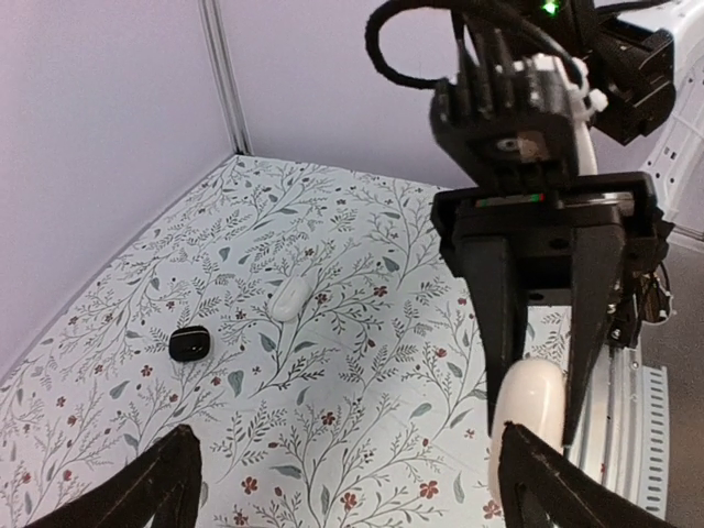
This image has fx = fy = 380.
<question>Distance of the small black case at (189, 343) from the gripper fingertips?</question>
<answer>14.6 in in a straight line.</answer>
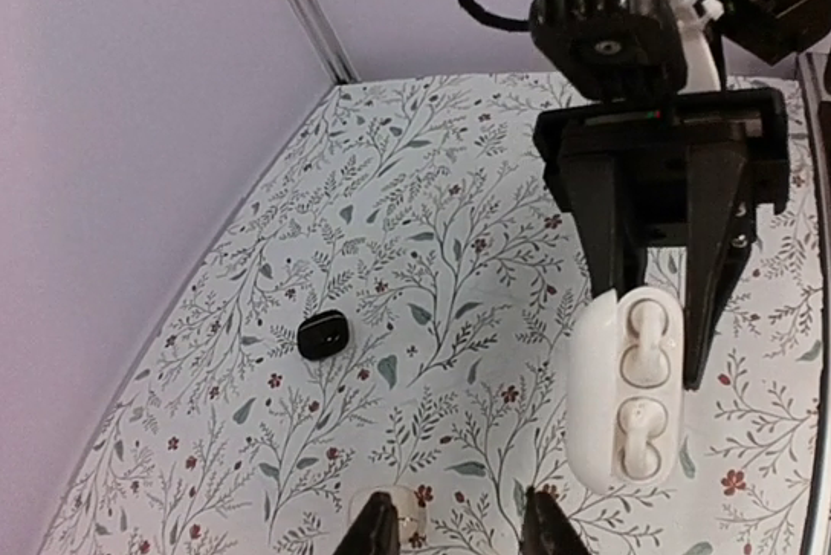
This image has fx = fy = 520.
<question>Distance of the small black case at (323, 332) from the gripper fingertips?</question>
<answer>15.8 in in a straight line.</answer>
